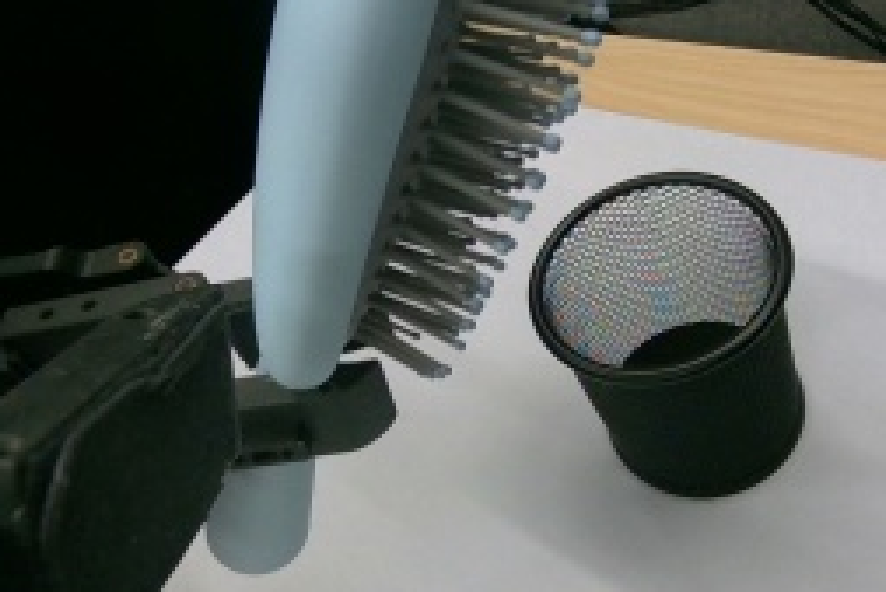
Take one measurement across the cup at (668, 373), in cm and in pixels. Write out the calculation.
True size ≈ 12.3 cm
Endpoints: (653, 177), (677, 491)
Apparent size = √((677 - 653)² + (491 - 177)²) = 315 px
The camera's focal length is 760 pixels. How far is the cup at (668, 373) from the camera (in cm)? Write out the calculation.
Distance from the camera = focal length · true size / apparent size = 760 · 12.3 / 315 = 29.7 cm
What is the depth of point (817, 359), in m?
0.324
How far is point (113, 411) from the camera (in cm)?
6.3
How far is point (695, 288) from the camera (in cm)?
30.5
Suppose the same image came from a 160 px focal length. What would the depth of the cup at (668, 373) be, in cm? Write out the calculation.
Distance from the camera = focal length · true size / apparent size = 160 · 12.3 / 315 = 6.2 cm
